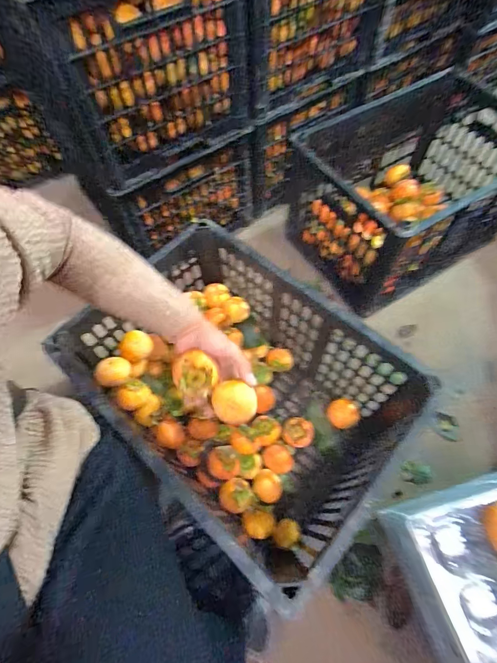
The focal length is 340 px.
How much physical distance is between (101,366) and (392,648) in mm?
654

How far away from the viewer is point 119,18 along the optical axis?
19.47 inches

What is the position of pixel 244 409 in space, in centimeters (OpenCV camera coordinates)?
(-0.5, 9.8, 43.2)

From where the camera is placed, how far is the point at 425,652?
0.526 m

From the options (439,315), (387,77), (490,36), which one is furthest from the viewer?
(490,36)

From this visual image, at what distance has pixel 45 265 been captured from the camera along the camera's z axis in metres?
0.305

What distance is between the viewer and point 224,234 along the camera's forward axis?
2.043 ft

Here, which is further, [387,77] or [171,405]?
[387,77]

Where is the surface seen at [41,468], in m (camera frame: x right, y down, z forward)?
(-0.202, 0.134, 0.336)

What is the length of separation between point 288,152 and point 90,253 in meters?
0.731

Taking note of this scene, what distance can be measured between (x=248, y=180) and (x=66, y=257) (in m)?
0.662

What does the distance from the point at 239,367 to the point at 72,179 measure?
1.627 feet

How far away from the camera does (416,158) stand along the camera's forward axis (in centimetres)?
102.5

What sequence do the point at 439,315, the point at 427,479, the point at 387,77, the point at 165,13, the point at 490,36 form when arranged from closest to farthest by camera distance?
the point at 165,13 → the point at 427,479 → the point at 439,315 → the point at 387,77 → the point at 490,36

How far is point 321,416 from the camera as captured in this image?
28.05 inches

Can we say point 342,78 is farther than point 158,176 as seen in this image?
Yes

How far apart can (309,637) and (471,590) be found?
305mm

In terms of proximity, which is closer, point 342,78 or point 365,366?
point 365,366

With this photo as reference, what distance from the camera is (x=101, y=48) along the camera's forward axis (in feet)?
1.657

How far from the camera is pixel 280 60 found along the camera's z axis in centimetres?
72.1

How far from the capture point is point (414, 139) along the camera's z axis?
99.8cm

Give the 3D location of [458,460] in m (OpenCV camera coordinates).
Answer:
(0.419, 0.258, 0.686)

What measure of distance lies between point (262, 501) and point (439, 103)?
1076mm
